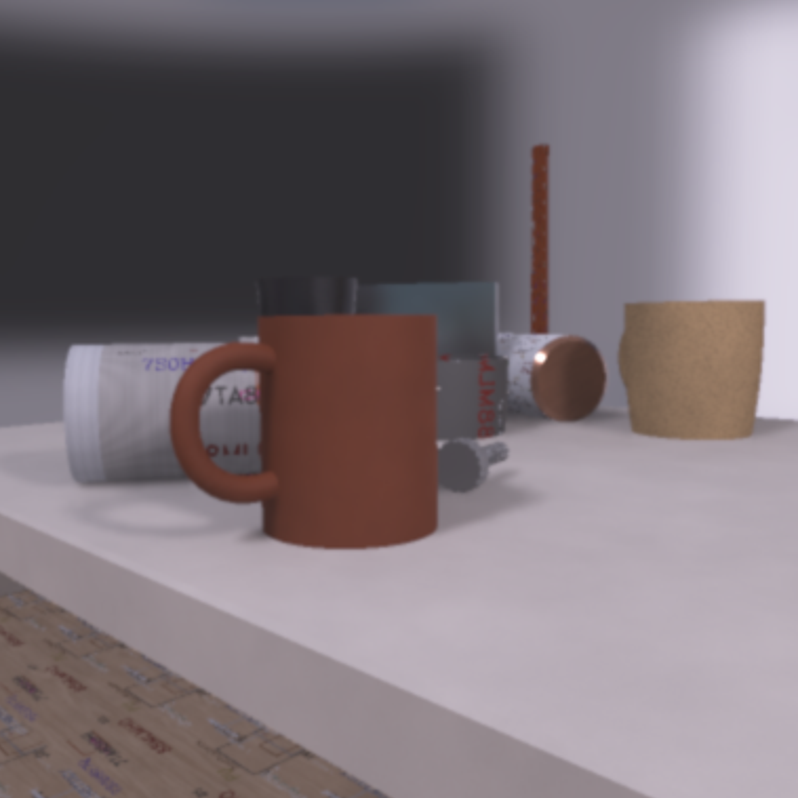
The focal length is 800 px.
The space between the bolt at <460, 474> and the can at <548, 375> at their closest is 20cm.
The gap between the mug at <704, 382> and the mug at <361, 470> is 26cm.
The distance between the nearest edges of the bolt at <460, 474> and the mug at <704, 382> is 17cm.
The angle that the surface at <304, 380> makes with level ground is 90°.
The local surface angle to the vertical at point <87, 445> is 21°.
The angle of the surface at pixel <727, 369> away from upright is 3°.
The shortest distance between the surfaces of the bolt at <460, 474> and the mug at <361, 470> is 4cm.
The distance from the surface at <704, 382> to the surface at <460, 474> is 23cm.
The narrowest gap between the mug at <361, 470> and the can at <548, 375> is 29cm.
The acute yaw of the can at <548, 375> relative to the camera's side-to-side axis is 70°.
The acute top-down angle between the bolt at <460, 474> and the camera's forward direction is 29°.
